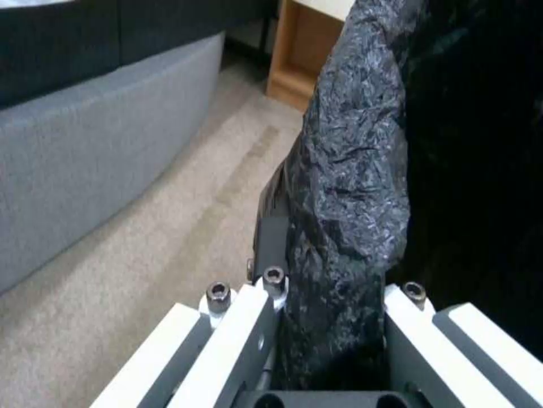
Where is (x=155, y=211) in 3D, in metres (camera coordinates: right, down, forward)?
(-0.229, 0.008, 0.534)

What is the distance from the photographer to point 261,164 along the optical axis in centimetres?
75.2

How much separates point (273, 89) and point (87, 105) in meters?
0.792

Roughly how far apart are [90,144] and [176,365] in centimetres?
42.0

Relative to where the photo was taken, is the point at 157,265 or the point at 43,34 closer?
the point at 43,34

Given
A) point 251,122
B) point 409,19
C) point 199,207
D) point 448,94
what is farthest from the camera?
point 251,122

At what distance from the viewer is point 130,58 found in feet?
1.524

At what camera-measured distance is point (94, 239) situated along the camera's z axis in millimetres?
456

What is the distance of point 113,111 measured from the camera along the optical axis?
0.425m

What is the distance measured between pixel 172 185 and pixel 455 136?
21.06 inches

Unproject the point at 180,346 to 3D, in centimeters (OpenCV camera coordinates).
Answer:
(-2.7, 3.1, 8.0)

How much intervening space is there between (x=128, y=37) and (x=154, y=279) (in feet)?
0.967

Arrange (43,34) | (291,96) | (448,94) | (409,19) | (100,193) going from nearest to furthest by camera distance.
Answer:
1. (409,19)
2. (448,94)
3. (43,34)
4. (100,193)
5. (291,96)

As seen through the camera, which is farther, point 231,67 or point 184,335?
point 231,67

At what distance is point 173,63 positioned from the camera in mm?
556

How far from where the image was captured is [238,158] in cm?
74.4

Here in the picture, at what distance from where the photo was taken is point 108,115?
1.371 feet

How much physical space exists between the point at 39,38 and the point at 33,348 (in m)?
0.274

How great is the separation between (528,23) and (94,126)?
18.55 inches

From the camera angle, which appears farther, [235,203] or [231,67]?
[231,67]

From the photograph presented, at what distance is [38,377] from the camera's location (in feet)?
1.030

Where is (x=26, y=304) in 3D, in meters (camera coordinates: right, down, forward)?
(-0.327, 0.098, 0.361)

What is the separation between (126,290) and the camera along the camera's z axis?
0.412 meters
